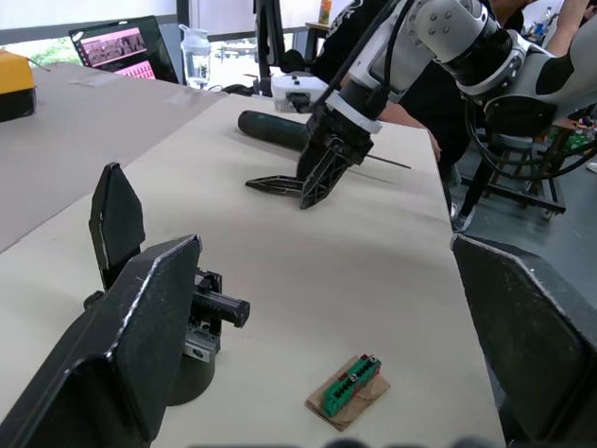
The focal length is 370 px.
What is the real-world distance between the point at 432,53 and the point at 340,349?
0.285 m

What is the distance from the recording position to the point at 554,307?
65 millimetres

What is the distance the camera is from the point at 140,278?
0.232 ft

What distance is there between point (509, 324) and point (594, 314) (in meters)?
0.016

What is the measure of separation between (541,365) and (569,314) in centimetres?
1.1

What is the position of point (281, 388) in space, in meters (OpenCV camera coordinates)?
(-0.011, 0.103, 0.233)

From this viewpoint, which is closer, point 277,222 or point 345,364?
point 345,364

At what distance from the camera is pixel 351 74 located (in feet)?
1.215

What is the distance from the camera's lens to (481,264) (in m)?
0.089

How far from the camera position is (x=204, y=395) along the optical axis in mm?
223

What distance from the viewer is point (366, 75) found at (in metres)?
0.362

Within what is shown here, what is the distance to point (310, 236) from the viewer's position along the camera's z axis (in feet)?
1.210

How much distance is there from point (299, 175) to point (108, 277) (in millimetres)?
273

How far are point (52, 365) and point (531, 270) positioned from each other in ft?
0.287

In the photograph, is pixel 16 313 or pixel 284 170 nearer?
pixel 16 313

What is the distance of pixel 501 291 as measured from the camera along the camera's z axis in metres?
0.080

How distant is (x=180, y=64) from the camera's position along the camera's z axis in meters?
1.196

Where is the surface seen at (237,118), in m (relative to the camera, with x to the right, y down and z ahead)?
(-0.102, -0.175, 0.618)

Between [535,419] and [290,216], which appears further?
[290,216]

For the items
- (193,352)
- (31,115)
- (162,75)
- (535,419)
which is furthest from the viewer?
(162,75)

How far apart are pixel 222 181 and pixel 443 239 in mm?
254

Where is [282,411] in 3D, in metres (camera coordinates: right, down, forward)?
(-0.010, 0.112, 0.221)

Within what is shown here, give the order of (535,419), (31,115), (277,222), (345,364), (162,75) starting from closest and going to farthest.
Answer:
(535,419) < (345,364) < (277,222) < (31,115) < (162,75)
